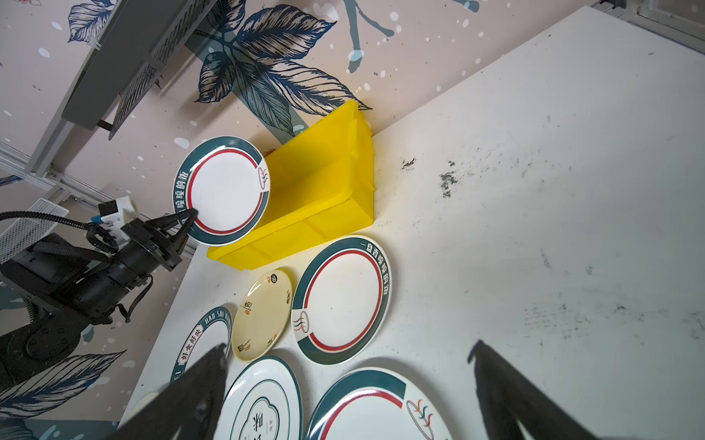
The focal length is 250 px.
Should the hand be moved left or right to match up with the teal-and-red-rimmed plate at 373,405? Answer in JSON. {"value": "right"}
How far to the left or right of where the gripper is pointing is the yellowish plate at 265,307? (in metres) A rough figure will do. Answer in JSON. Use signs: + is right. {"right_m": -0.16}
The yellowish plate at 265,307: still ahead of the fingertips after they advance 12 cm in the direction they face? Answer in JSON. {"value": true}
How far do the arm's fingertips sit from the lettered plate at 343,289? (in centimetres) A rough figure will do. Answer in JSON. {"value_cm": 29}
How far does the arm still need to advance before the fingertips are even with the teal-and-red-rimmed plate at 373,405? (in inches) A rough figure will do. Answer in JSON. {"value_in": 4}
